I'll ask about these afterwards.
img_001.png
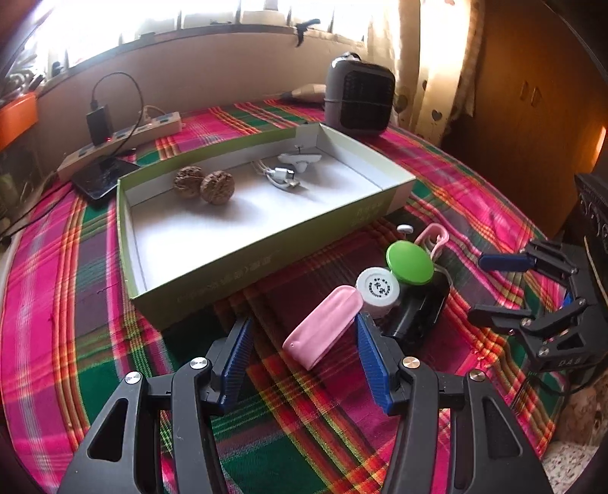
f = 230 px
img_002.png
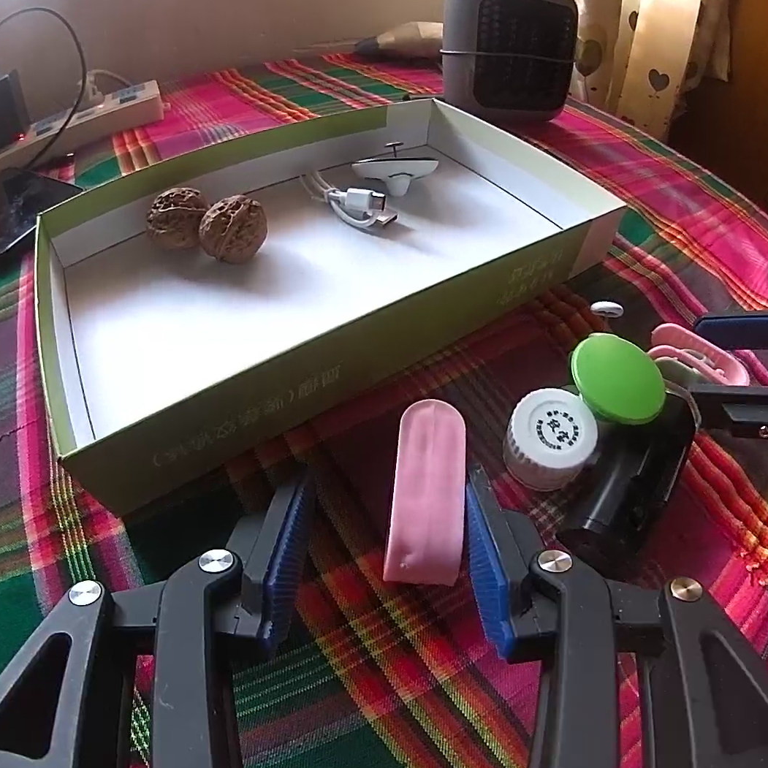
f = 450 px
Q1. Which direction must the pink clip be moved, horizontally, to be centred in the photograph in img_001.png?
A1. Left.

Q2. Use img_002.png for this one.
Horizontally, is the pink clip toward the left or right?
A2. Right.

